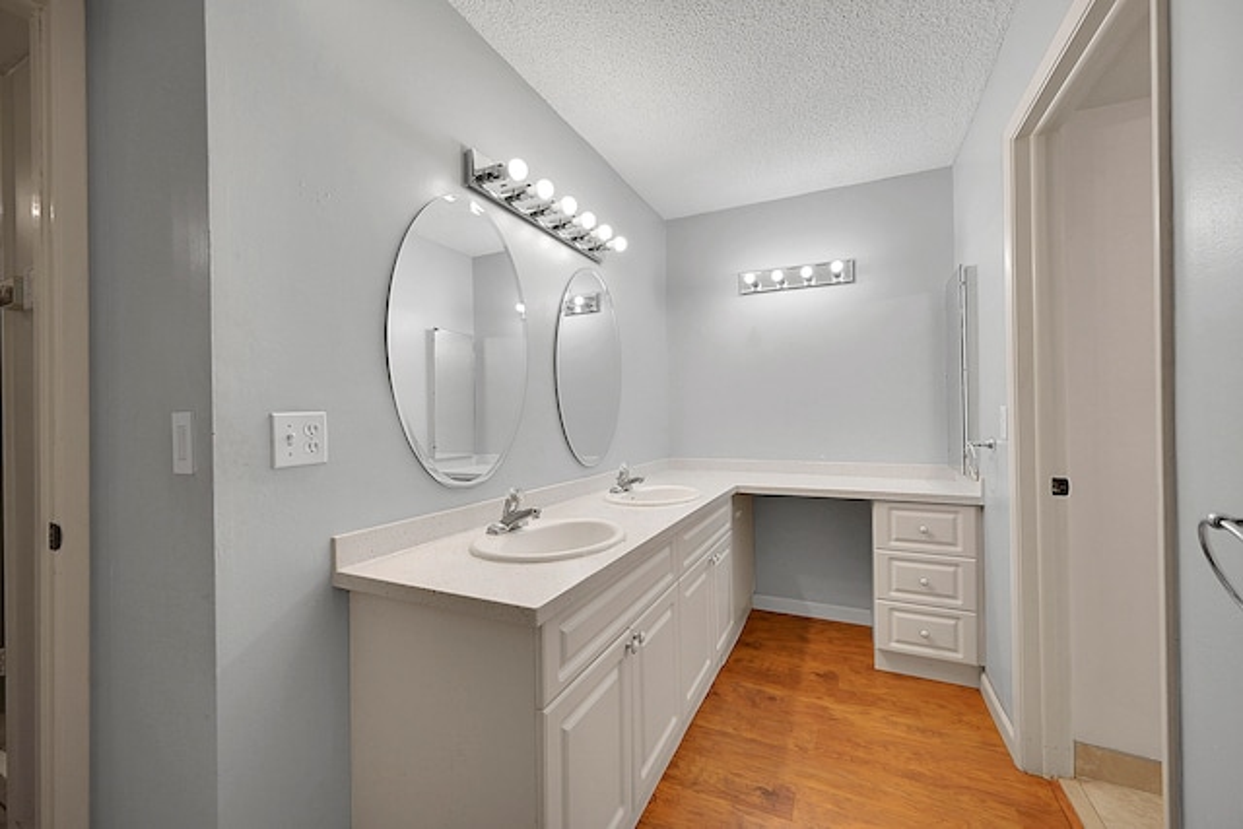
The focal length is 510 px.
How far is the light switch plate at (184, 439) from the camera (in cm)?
102.2
